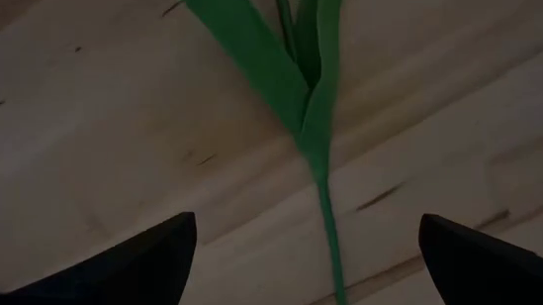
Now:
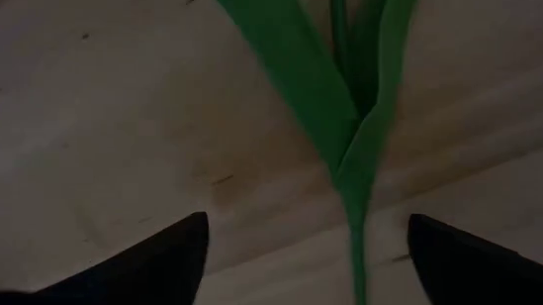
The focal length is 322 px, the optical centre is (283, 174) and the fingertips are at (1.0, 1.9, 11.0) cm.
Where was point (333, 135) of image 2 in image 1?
[293, 109]
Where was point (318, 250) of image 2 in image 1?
[294, 209]
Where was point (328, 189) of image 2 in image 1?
[295, 156]
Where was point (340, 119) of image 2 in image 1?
[297, 95]
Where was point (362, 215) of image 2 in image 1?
[325, 173]
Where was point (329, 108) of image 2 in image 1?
[287, 88]
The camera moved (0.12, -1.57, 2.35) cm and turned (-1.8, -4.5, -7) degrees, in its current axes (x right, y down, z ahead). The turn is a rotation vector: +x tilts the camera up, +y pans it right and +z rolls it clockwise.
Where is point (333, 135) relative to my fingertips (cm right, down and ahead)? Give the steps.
Same point in image 1: (293, 109)
Lens distortion: small
Corrected for the turn = (293, 109) rotated by (1.8, 4.5, 7) degrees = (327, 101)
Parallax in y = 101 − 135 = -34 px
Pixels from centre = 101 − 174 = -73 px
Depth = (focal length × move down − pixels from centre × move ahead) ÷ parallax = (322 × (-1.57) − (-73) × 2.35) ÷ (-34) = (-505.54 − (-171.55)) ÷ (-34) = -333.99 ÷ (-34) = 9.8 cm
Right of the camera = (x − centre x) × depth ÷ focal length = (333 − 283) × 9.8 ÷ 322 = 1.5 cm
Down from the camera = (y − centre y) × depth ÷ focal length = (135 − 174) × 9.8 ÷ 322 = -1.2 cm
From the fingertips = (right, down, depth) − fingertips = (1.5, -1.2, 9.8) − (1.0, 1.9, 11.0) = (0.5, -3.1, -1.2) cm
Would closing now pinch that exact spot? no
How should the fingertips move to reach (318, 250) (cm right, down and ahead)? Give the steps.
Same point in image 1: (294, 209)
Lens distortion: small
Corrected for the turn = (294, 209) rotated by (1.8, 4.5, 7) degrees = (316, 202)
Parallax in y = 202 − 250 = -48 px
Pixels from centre = 202 − 174 = 28 px
Depth = (focal length × move down − pixels from centre × move ahead) ÷ parallax = (322 × (-1.57) − 28 × 2.35) ÷ (-48) = (-505.54 − 65.8) ÷ (-48) = -571.34 ÷ (-48) = 11.9 cm
Right of the camera = (x − centre x) × depth ÷ focal length = (318 − 283) × 11.9 ÷ 322 = 1.3 cm
Down from the camera = (y − centre y) × depth ÷ focal length = (250 − 174) × 11.9 ÷ 322 = 2.8 cm
From the fingertips = (right, down, depth) − fingertips = (1.3, 2.8, 11.9) − (1.0, 1.9, 11.0) = (0.3, 0.9, 0.9) cm
Would closing now pinch that exact spot? maybe
